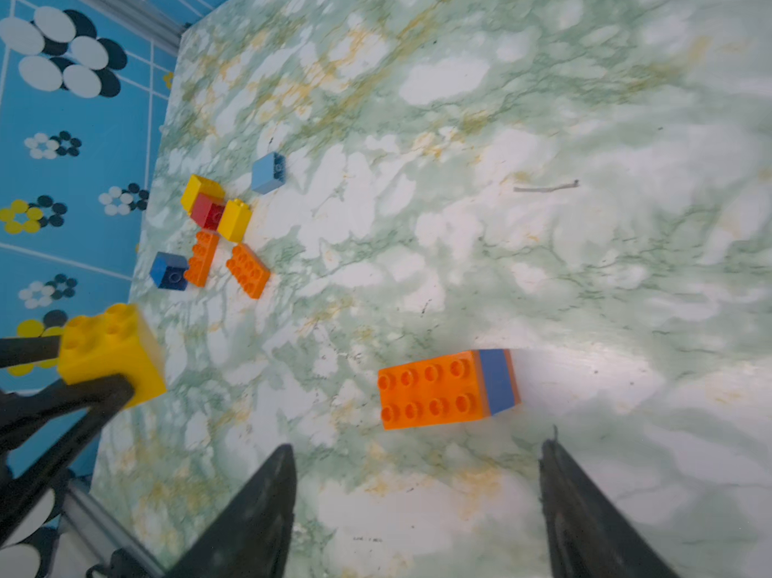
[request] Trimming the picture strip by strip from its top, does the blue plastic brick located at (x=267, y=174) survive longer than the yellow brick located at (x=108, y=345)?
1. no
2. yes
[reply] 1. no
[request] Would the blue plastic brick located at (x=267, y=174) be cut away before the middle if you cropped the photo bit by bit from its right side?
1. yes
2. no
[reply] 2. no
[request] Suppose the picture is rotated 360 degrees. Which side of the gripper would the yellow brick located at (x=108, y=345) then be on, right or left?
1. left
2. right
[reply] 1. left
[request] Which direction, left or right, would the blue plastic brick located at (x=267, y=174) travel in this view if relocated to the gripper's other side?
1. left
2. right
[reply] 2. right
